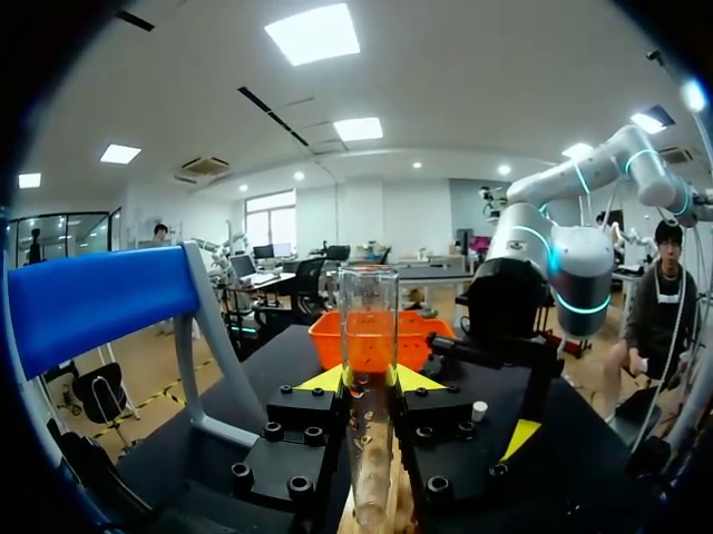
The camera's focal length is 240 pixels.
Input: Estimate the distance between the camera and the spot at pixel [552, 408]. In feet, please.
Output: Around 0.8 ft.
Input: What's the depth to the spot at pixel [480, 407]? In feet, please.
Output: I'd estimate 0.9 ft.
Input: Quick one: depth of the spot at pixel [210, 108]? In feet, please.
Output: Looks like 5.2 ft.
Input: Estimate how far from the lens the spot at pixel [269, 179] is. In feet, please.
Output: It's roughly 14.1 ft from the lens.
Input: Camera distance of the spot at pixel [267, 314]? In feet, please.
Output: That's 4.9 ft.
